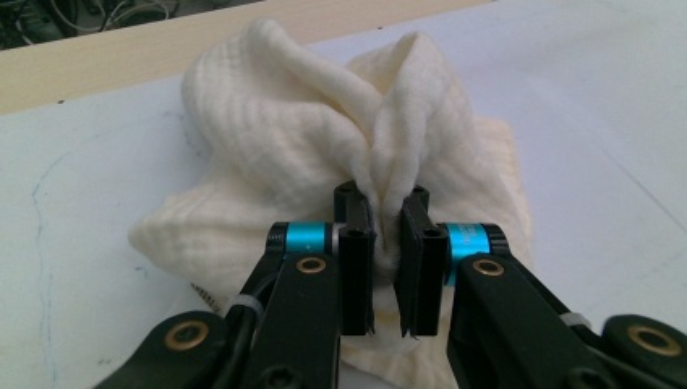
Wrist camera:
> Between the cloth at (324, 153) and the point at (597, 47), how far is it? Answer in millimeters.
~250 millimeters
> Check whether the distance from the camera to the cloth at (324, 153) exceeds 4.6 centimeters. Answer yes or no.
Yes
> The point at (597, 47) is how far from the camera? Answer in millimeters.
~250 millimeters
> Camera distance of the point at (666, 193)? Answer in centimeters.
~18.6 centimeters
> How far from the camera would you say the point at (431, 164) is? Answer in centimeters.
~11.7 centimeters
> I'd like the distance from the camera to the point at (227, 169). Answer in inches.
~5.2 inches
